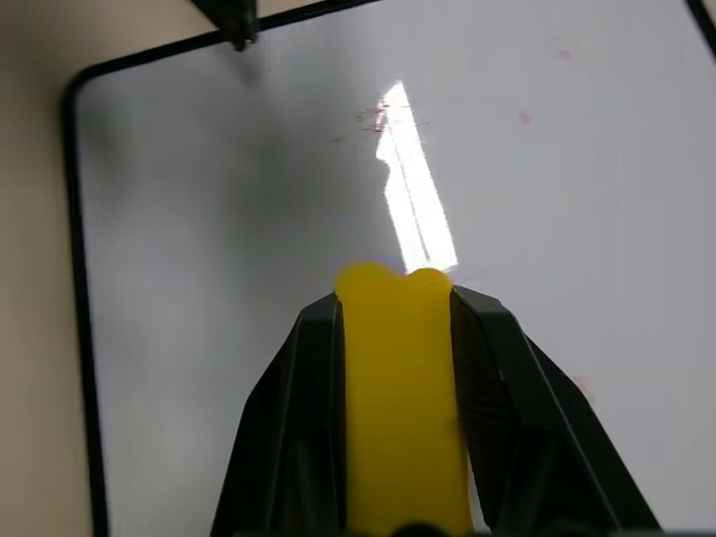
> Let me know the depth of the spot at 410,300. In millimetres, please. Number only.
93
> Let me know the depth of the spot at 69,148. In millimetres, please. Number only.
162
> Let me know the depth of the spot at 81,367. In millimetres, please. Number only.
147
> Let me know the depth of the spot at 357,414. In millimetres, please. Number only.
83
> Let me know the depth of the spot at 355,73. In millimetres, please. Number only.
163
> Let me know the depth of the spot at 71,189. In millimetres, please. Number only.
158
